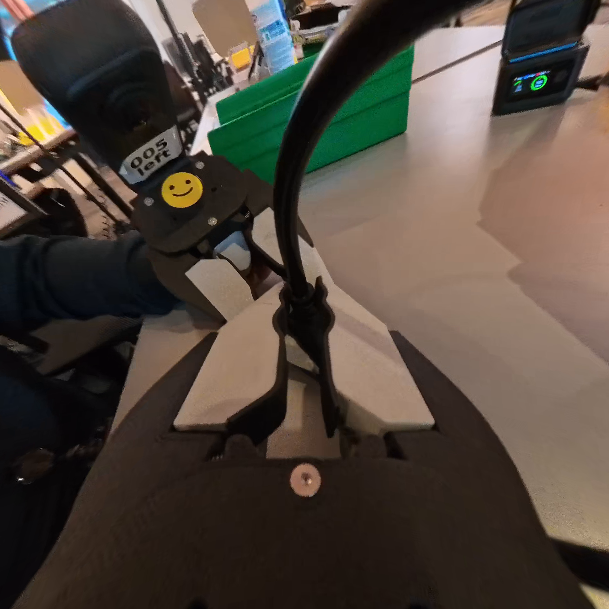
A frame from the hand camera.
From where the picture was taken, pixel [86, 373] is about 460 millimeters away.
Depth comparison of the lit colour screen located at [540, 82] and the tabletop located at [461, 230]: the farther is the lit colour screen.
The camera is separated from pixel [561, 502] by 112 millimeters.
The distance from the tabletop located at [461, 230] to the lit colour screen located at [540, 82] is 236 millimeters.
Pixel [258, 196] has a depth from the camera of 171 millimeters.
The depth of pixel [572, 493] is 112 millimeters.
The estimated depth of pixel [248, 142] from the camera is 345 millimeters.
